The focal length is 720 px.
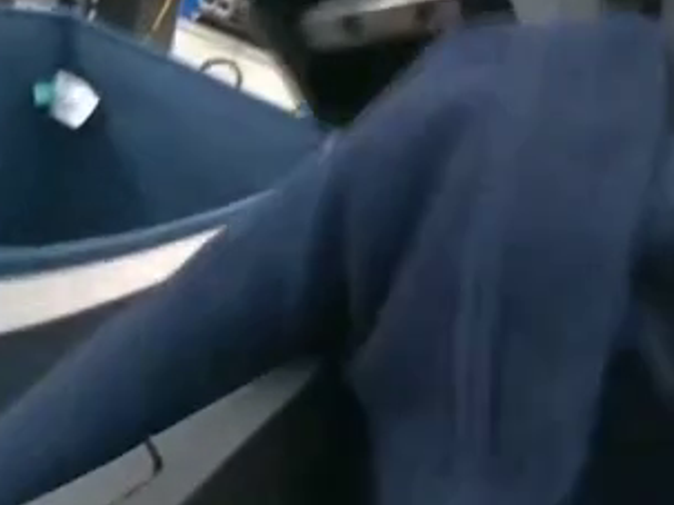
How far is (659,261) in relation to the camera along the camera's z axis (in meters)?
0.078

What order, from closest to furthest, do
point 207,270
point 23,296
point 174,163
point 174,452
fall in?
point 174,452
point 207,270
point 23,296
point 174,163

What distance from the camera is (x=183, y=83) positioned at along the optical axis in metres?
0.620

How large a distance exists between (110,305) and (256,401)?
267 mm

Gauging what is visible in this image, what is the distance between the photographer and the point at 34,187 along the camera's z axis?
672 mm

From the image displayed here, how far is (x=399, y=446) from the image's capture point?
0.302 feet

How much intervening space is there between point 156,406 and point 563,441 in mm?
53

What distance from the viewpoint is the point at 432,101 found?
0.093m

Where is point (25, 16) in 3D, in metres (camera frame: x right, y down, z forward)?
(-0.240, -0.186, 0.617)

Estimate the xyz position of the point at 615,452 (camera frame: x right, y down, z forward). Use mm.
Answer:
(32, 24, 80)

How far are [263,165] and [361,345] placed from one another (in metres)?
0.523

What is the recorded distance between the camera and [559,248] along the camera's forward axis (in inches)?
3.19

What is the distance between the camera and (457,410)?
8.7 centimetres

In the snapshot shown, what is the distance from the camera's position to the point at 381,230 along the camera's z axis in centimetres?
9.2

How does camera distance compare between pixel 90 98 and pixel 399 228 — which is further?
pixel 90 98

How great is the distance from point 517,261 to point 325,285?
0.087 feet

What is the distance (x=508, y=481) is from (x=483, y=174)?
0.037m

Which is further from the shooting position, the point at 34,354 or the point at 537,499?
the point at 34,354

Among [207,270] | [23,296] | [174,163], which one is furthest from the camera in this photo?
[174,163]

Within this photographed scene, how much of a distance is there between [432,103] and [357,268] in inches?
0.92

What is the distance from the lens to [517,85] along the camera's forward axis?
0.302 ft

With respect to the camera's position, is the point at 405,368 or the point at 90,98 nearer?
the point at 405,368

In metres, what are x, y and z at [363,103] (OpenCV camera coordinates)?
(0.008, -0.039, 0.193)
